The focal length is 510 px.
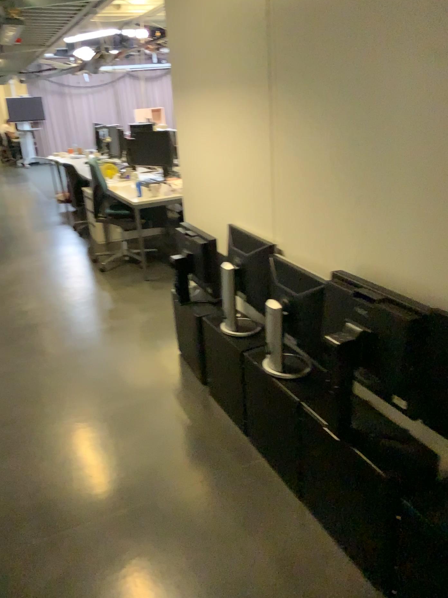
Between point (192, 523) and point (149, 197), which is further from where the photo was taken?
point (149, 197)

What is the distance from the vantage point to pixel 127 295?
437 centimetres

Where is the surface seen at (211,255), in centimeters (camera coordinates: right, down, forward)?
(-6, -22, 259)

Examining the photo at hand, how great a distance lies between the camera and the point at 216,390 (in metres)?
2.64

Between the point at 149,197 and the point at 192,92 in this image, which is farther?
the point at 149,197

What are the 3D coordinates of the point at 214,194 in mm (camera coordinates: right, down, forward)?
(-50, -537, 2638)

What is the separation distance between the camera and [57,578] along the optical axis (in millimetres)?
1786

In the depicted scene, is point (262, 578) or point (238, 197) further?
point (238, 197)

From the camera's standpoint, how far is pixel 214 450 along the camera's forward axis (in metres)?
2.39

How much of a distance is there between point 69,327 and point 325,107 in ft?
8.88

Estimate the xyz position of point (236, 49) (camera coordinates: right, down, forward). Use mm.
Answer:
(51, -1051, 2158)

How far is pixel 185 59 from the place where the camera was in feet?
8.58

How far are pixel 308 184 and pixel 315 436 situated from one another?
2.97ft

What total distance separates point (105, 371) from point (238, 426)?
104 cm

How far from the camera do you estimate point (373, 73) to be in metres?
1.47

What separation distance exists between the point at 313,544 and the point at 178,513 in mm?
532

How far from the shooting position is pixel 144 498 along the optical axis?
211cm

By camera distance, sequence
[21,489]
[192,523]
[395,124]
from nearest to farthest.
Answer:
[395,124], [192,523], [21,489]

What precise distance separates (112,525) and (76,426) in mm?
744

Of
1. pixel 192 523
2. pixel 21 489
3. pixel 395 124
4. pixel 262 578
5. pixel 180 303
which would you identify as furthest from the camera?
pixel 180 303

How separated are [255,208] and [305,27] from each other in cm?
78

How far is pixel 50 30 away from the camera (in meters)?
4.02

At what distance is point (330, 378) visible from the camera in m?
1.62
